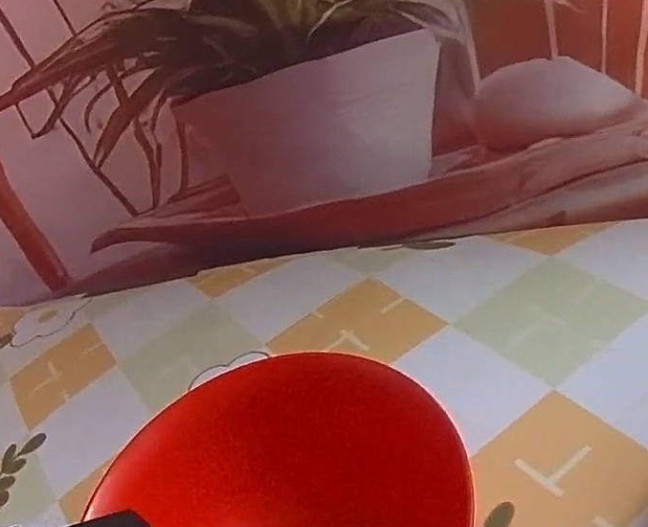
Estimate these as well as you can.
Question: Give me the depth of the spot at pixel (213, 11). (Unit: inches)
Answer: Roughly 13.3 inches

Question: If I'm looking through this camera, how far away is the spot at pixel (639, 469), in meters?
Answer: Roughly 0.194 meters

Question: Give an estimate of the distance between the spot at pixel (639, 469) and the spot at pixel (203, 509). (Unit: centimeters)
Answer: Roughly 12.9 centimeters

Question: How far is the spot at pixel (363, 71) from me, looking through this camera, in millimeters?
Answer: Roughly 360 millimeters

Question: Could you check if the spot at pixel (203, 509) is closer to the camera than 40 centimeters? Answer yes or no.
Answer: Yes

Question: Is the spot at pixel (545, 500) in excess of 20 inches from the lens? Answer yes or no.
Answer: No

